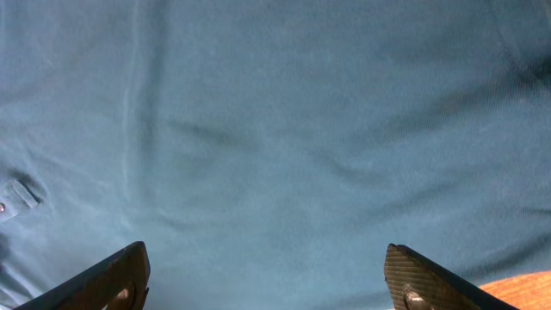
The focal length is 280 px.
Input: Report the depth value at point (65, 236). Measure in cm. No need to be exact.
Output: 34 centimeters
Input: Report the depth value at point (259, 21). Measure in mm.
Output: 202 millimeters
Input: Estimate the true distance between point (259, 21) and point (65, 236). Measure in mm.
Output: 342 millimeters
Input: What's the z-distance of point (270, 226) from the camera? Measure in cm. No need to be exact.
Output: 25 centimeters
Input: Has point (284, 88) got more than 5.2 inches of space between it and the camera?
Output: yep
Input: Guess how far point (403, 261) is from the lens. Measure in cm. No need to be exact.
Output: 8 centimeters
